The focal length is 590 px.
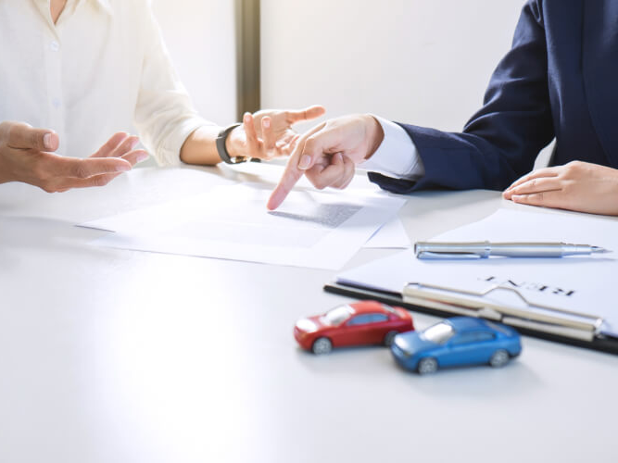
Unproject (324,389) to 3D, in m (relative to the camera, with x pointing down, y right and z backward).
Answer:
(0.09, 0.01, -0.35)

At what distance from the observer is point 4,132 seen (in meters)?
0.82

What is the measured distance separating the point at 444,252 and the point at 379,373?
0.68 ft

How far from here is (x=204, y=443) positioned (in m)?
0.30

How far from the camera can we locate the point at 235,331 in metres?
0.43

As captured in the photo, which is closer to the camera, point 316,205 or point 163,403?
point 163,403

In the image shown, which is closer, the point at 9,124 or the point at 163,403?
the point at 163,403

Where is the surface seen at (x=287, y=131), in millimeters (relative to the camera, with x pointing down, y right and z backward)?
(-210, -44, -1237)

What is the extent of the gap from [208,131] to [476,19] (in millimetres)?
1470

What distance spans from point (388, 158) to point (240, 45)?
1.93 meters

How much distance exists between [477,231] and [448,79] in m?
1.89

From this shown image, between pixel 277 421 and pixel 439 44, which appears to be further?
pixel 439 44

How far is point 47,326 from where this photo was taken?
17.1 inches

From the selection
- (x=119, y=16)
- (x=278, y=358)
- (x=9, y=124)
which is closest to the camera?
(x=278, y=358)

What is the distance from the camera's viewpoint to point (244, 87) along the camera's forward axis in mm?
2774

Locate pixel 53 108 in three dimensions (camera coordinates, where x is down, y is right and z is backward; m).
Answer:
(-0.26, -0.55, -1.28)

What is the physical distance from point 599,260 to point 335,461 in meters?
0.38

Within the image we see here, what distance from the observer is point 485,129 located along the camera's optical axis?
1.17m

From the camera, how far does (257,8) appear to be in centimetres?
273

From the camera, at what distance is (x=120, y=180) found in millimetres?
1042

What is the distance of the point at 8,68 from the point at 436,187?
2.91 feet

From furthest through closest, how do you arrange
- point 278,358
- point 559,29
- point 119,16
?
point 119,16 > point 559,29 > point 278,358

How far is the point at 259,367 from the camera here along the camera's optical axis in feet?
1.24
